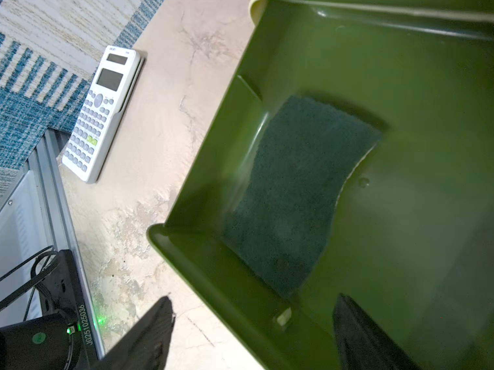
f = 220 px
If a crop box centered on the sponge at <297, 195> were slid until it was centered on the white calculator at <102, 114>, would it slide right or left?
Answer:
Left
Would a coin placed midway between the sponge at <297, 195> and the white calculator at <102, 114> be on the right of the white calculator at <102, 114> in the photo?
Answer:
Yes
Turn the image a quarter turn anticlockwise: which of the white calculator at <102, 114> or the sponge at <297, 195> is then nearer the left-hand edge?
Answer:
The white calculator
